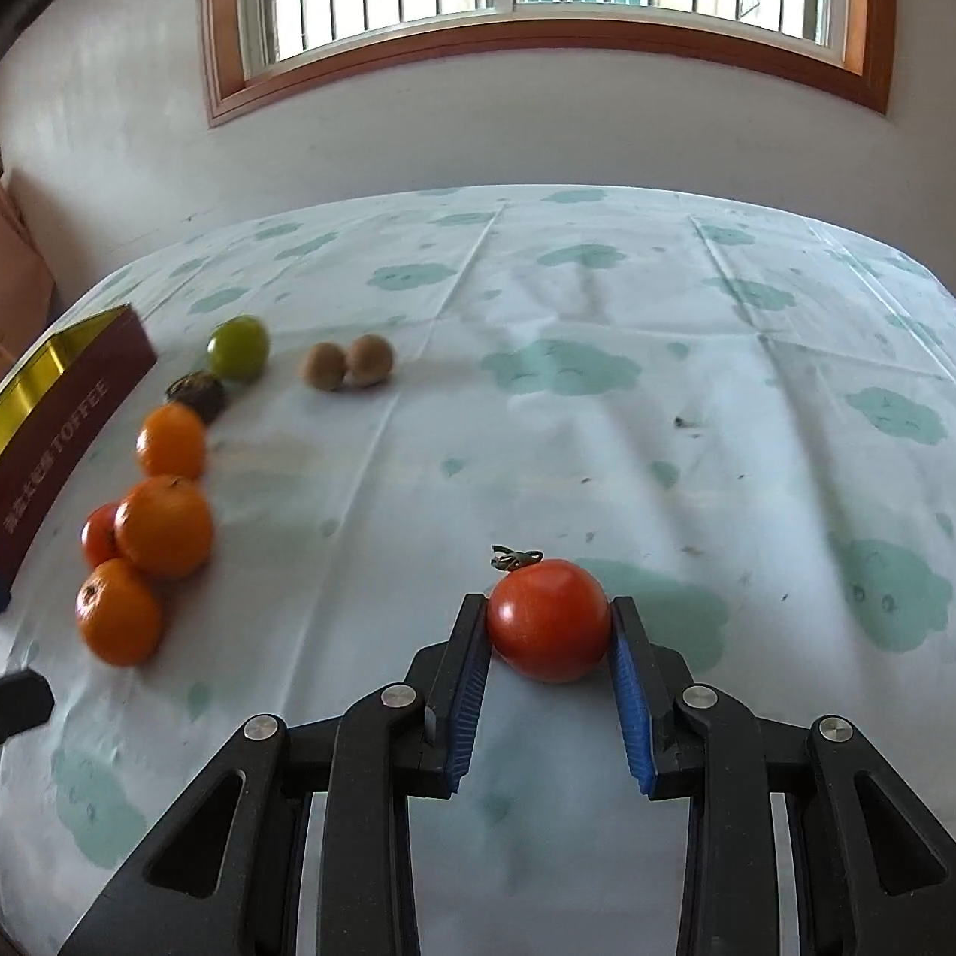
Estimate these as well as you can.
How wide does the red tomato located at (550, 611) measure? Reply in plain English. Around 2.9 centimetres across.
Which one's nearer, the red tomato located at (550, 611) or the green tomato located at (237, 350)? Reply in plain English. It's the red tomato.
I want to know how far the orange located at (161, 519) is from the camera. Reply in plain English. I'd say 11.2 centimetres.
